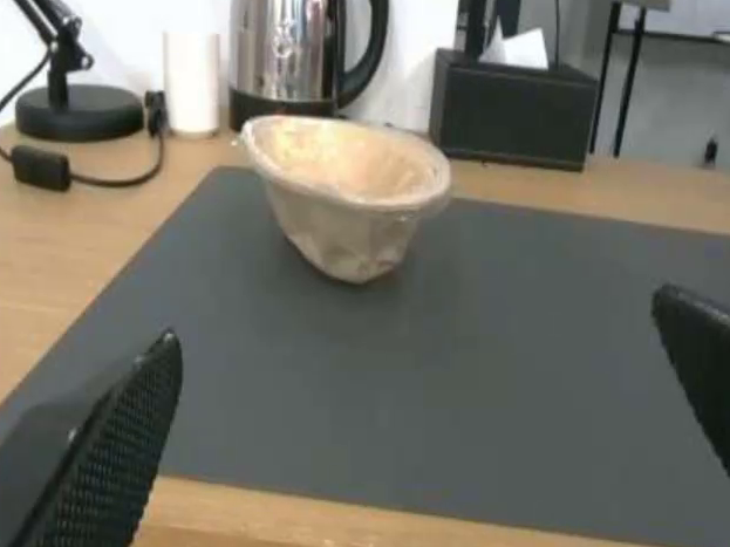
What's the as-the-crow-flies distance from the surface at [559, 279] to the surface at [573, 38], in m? 2.631
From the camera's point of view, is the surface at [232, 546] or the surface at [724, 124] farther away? surface at [724, 124]
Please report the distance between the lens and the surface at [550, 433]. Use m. 0.299
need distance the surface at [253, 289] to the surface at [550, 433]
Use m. 0.204
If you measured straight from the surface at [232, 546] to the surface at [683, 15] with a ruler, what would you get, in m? 2.903
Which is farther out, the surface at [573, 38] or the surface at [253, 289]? surface at [573, 38]
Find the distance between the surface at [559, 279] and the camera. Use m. 0.466
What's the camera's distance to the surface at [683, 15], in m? 2.536
